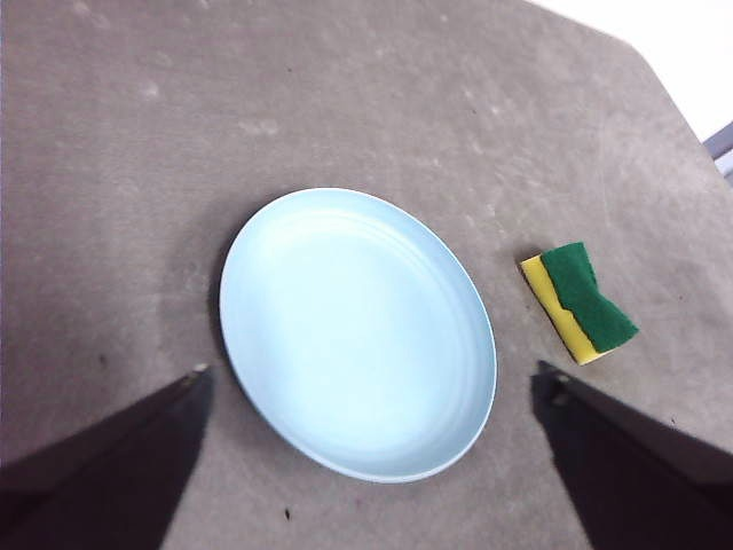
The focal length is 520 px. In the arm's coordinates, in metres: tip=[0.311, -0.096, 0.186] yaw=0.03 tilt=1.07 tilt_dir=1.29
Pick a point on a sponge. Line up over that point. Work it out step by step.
Sponge: at (591, 325)
Spot straight below the gripper: (206, 515)
Error right in the image ≈ 0.288 m
Error up in the image ≈ 0.169 m
Image right, in the arm's axes = (cos(yaw), sin(yaw)) = (cos(0.03), sin(0.03)) = (1.000, 0.030)
Image up, in the arm's axes = (-sin(yaw), cos(yaw)) = (-0.030, 1.000)
Move = error right × image right + error up × image up = 0.288 × (1.000, 0.030) + 0.169 × (-0.030, 1.000) = (0.283, 0.178) m
Goal = tip + move = (0.311, -0.096) + (0.283, 0.178) = (0.594, 0.082) m
Length of the move = √(0.283² + 0.178²) = 0.334 m
Lined up to begin with (within 0.02 m)? 0.334 ≥ 0.02, so no
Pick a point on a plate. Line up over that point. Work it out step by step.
Plate: at (357, 327)
Spot straight below the gripper: (206, 515)
Error right in the image ≈ 0.078 m
Error up in the image ≈ 0.125 m
Image right, in the arm's axes = (cos(yaw), sin(yaw)) = (cos(0.03), sin(0.03)) = (1.000, 0.030)
Image up, in the arm's axes = (-sin(yaw), cos(yaw)) = (-0.030, 1.000)
Move = error right × image right + error up × image up = 0.078 × (1.000, 0.030) + 0.125 × (-0.030, 1.000) = (0.074, 0.127) m
Goal = tip + move = (0.311, -0.096) + (0.074, 0.127) = (0.385, 0.031) m
Length of the move = √(0.074² + 0.127²) = 0.147 m
Lined up to begin with (within 0.02 m)? 0.147 ≥ 0.02, so no
